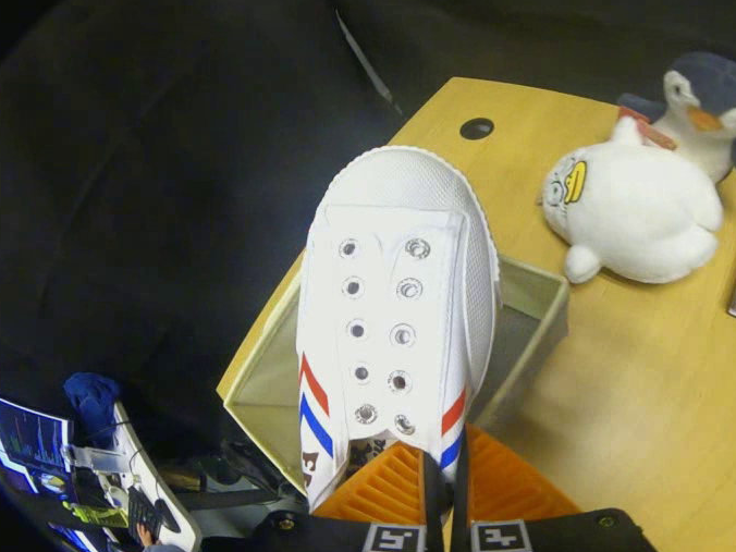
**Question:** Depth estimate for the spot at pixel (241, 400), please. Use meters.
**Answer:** About 0.319 meters from the camera.

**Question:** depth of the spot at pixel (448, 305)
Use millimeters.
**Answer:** Close to 113 millimeters.

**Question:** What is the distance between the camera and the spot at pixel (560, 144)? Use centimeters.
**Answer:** About 43.2 centimeters from the camera.

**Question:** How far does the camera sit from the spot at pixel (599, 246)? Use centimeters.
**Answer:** 27.8 centimeters.

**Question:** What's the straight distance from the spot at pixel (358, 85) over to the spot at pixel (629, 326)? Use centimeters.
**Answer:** I get 89.9 centimeters.

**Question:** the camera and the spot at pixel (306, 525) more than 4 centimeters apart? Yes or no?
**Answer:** yes

